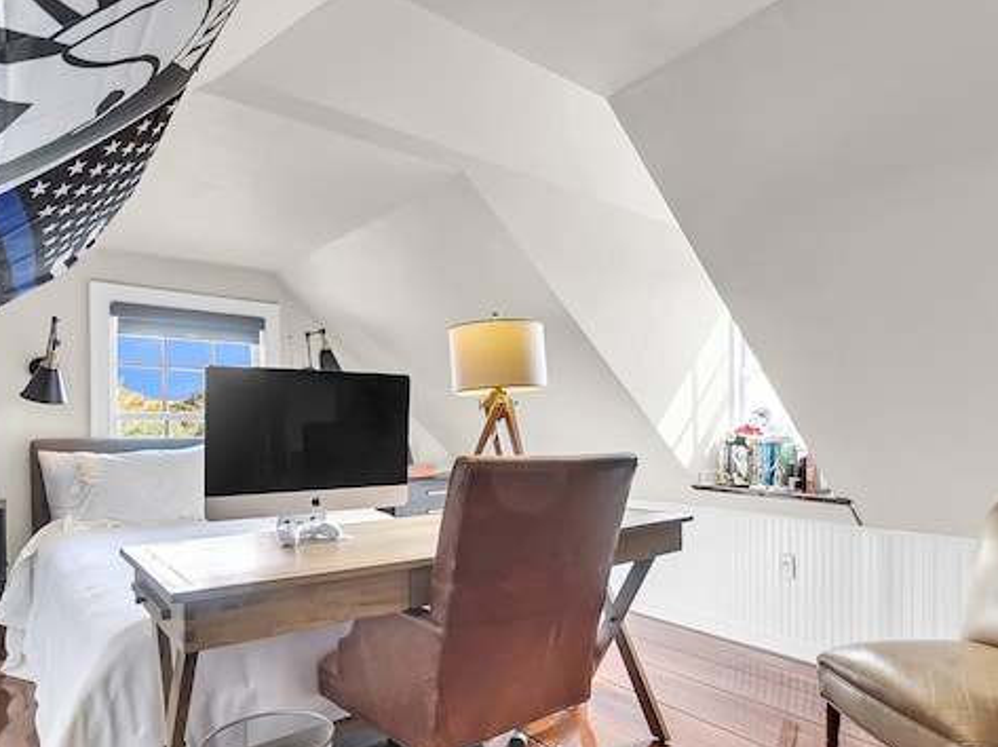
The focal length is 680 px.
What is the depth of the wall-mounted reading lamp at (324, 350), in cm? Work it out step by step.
Opposite edges: (322, 327), (323, 371)
Physical size ≈ 27.7 cm
Size in the image = √((323 − 322)² + (371 − 327)²) = 44 px
Depth = focal length × physical size ÷ size in the image = 680 × 27.7 ÷ 44 = 428.1 cm
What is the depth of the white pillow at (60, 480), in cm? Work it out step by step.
Opposite edges: (60, 451), (58, 519)
Physical size ≈ 33.1 cm
Size in the image = √((60 − 58)² + (519 − 451)²) = 68 px
Depth = focal length × physical size ÷ size in the image = 680 × 33.1 ÷ 68 = 331.0 cm
